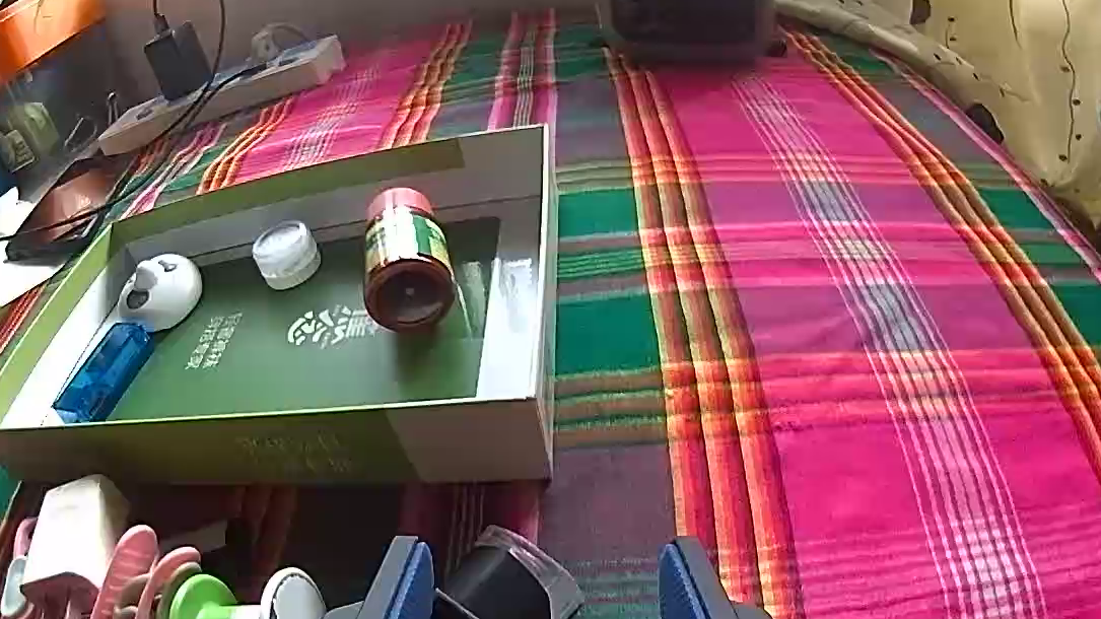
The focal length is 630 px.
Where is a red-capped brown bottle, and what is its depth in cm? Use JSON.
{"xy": [403, 258], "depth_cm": 19.6}
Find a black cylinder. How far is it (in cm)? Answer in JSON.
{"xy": [499, 613], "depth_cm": 12.8}
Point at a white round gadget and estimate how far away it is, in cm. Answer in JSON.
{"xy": [158, 288], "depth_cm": 24.3}
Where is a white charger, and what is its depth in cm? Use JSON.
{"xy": [71, 539], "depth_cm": 14.5}
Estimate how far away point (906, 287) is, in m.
0.20
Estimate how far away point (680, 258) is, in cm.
22.7
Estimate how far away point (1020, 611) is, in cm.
12.0
